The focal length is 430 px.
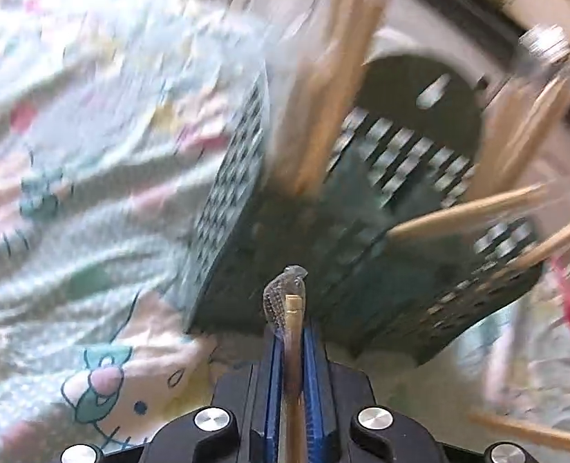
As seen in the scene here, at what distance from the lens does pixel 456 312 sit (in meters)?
0.24

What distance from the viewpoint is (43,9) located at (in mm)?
355

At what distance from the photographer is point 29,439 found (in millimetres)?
140

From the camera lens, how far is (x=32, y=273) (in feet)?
0.64

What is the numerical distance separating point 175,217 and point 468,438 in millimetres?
251

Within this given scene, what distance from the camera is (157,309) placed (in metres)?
0.22

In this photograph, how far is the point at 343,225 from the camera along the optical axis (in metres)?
0.17

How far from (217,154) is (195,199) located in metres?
0.05

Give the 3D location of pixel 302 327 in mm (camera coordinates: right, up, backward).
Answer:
(5, -27, -120)

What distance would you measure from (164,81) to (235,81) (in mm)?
80

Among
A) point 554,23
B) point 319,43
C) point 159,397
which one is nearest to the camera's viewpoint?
point 319,43

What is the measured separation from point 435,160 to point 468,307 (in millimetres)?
90

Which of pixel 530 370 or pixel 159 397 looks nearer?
pixel 159 397

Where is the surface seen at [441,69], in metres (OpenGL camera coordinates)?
(0.081, 0.084, -0.200)

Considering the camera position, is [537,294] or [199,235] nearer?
[199,235]

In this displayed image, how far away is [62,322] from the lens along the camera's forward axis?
0.621 ft

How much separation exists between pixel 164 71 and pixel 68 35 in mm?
107

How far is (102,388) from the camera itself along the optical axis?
0.17 metres

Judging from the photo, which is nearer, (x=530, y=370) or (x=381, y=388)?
(x=381, y=388)

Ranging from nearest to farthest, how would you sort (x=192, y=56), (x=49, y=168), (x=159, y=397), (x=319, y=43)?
(x=319, y=43) < (x=159, y=397) < (x=49, y=168) < (x=192, y=56)

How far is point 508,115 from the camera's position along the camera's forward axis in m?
0.16

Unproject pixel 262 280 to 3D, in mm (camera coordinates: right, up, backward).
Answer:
(-10, -23, -199)

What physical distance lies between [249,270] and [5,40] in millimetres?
327
